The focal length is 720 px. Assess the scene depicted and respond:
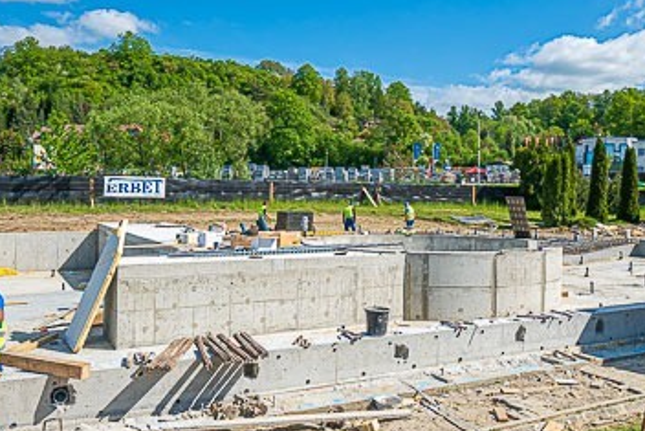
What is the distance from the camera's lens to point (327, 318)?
1201cm

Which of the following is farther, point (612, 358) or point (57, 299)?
point (57, 299)

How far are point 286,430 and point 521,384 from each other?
3.64 metres

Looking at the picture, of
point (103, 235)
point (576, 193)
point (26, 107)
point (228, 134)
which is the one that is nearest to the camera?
point (103, 235)

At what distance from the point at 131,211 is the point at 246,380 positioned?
24.2 metres

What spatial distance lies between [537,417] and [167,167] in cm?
4335

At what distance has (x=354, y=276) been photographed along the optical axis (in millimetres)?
12222

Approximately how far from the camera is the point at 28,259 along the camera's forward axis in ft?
68.9

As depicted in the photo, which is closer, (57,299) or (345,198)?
(57,299)

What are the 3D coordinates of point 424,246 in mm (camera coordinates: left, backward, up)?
(-2652, -18387, -799)

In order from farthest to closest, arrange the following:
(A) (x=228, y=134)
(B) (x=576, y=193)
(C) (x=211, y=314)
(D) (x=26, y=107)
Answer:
(D) (x=26, y=107) → (A) (x=228, y=134) → (B) (x=576, y=193) → (C) (x=211, y=314)

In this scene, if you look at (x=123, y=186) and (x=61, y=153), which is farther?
(x=61, y=153)

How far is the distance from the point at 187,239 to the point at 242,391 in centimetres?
1084

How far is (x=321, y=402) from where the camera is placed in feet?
31.3

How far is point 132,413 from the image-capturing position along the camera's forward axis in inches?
365

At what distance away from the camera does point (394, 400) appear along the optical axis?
9440 mm

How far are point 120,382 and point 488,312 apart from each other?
6567 mm

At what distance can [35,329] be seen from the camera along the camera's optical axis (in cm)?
1252

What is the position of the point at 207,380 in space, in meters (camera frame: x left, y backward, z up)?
(1.44, -9.53, -2.12)

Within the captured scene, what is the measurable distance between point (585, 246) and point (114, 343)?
54.8ft

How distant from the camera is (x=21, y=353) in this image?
30.2 feet

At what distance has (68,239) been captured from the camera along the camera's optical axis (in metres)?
21.4

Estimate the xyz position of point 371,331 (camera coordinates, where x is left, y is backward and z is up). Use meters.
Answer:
(-0.77, -11.03, -1.76)
